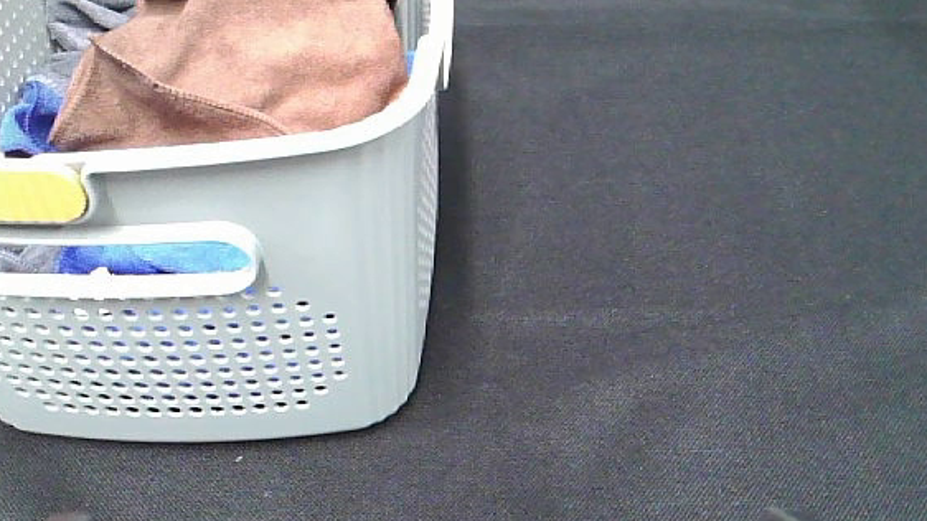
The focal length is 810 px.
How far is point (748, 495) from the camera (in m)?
0.402
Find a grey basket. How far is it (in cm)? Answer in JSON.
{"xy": [235, 343], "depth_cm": 35.6}
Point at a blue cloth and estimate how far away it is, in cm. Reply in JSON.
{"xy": [152, 259], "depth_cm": 41.5}
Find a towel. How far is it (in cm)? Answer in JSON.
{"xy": [235, 71], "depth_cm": 49.3}
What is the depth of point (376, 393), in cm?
40.5
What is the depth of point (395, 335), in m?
0.382
